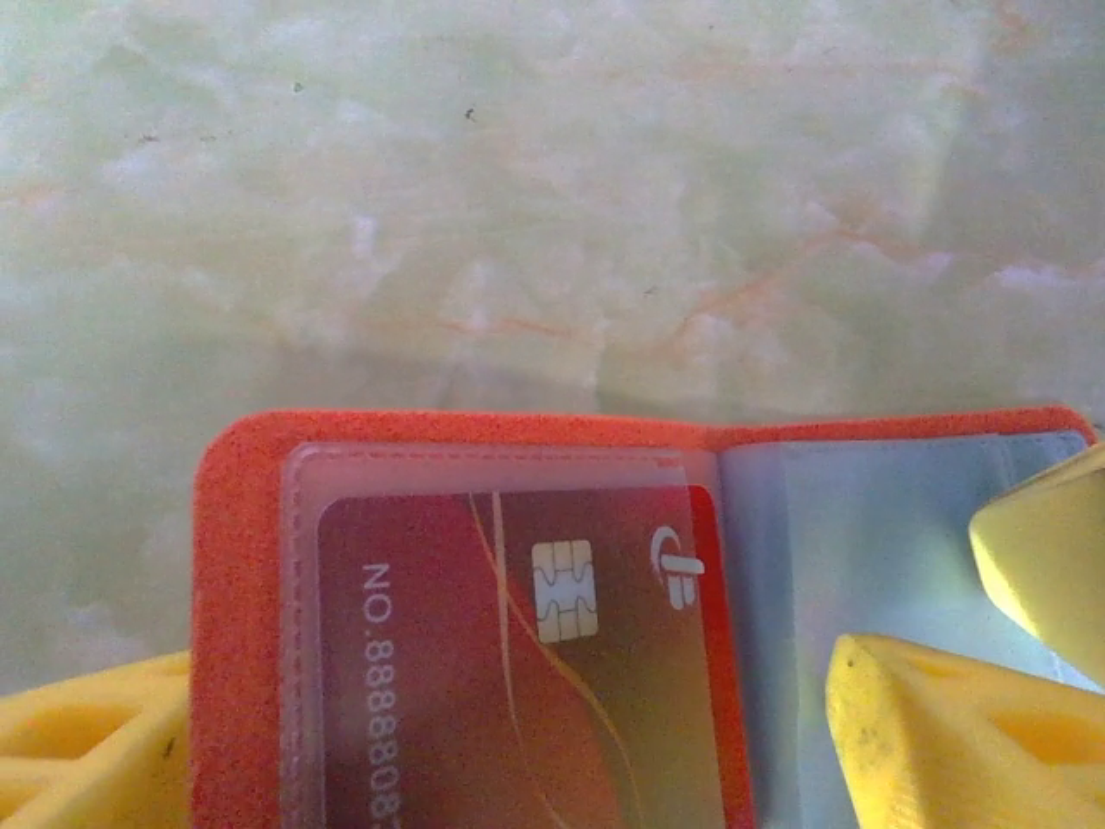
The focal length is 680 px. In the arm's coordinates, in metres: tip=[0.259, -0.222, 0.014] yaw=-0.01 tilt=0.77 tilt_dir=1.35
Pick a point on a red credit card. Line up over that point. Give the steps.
Red credit card: pixel (515, 669)
Where the gripper would land: (560, 626)
Offset right in the picture ≈ -0.010 m
Offset up in the picture ≈ -0.003 m
Picture right, in the arm's axes = (cos(yaw), sin(yaw)) = (cos(-0.01), sin(-0.01)) = (1.000, -0.010)
Picture up, in the arm's axes = (-sin(yaw), cos(yaw)) = (0.010, 1.000)
Move = offset right * picture right + offset up * picture up = -0.010 * (1.000, -0.010) + (-0.003) * (0.010, 1.000) = (-0.010, -0.003) m
Target = tip + move = (0.259, -0.222) + (-0.010, -0.003) = (0.249, -0.225) m
Distance to move = sqrt((-0.010)^2 + (-0.003)^2) = 0.010 m
Lined up to begin with (within 0.02 m)? 0.010 < 0.02, so yes
